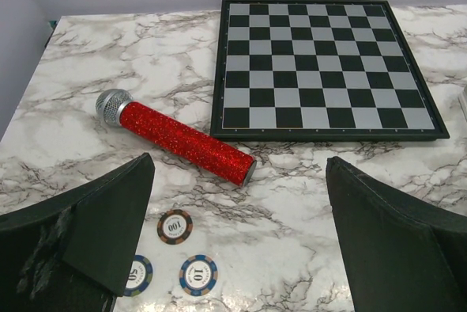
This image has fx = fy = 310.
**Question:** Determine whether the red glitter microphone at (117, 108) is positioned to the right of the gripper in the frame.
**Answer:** no

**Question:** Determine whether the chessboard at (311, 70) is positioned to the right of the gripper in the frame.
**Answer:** yes

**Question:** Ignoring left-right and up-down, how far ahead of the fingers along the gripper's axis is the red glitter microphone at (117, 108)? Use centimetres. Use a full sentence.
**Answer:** Looking down the gripper's axis, the fingertips are behind the red glitter microphone at (117, 108) by 19.3 cm.

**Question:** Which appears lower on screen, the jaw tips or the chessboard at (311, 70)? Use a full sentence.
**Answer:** The jaw tips are lower in the picture.

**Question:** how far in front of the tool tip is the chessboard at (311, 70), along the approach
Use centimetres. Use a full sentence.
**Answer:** In the gripper's forward direction, the gap from the tips to the chessboard at (311, 70) measures 28.7 cm.

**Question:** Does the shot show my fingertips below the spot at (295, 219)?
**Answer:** No.

